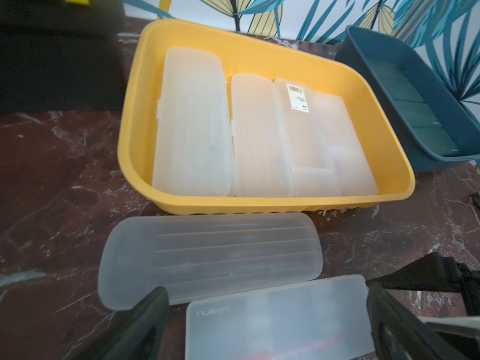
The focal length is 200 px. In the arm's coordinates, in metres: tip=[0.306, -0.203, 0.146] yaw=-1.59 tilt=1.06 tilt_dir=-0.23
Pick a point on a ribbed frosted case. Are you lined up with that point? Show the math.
Ribbed frosted case: at (209, 252)
Where the gripper would land if lowered vertically: (224, 302)
Gap right in the image ≈ -0.019 m
Gap up in the image ≈ 0.043 m
Image right, in the arm's axes = (cos(yaw), sin(yaw)) = (cos(-1.59), sin(-1.59)) = (-0.019, -1.000)
Image up, in the arm's axes = (-sin(yaw), cos(yaw)) = (1.000, -0.019)
Move = gap right × image right + gap up × image up = -0.019 × (-0.019, -1.000) + 0.043 × (1.000, -0.019) = (0.043, 0.018) m
New position = tip + move = (0.306, -0.203) + (0.043, 0.018) = (0.349, -0.185) m
Distance to move = √(0.043² + 0.018²) = 0.047 m
Lined up (within 0.02 m)? 0.047 ≥ 0.02, so no
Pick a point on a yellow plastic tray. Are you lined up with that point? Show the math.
Yellow plastic tray: at (135, 125)
Where the gripper would land if lowered vertically: (224, 302)
Gap right in the image ≈ -0.105 m
Gap up in the image ≈ 0.130 m
Image right, in the arm's axes = (cos(yaw), sin(yaw)) = (cos(-1.59), sin(-1.59)) = (-0.019, -1.000)
Image up, in the arm's axes = (-sin(yaw), cos(yaw)) = (1.000, -0.019)
Move = gap right × image right + gap up × image up = -0.105 × (-0.019, -1.000) + 0.130 × (1.000, -0.019) = (0.132, 0.103) m
New position = tip + move = (0.306, -0.203) + (0.132, 0.103) = (0.438, -0.100) m
Distance to move = √(0.132² + 0.103²) = 0.167 m
Lined up (within 0.02 m)? 0.167 ≥ 0.02, so no
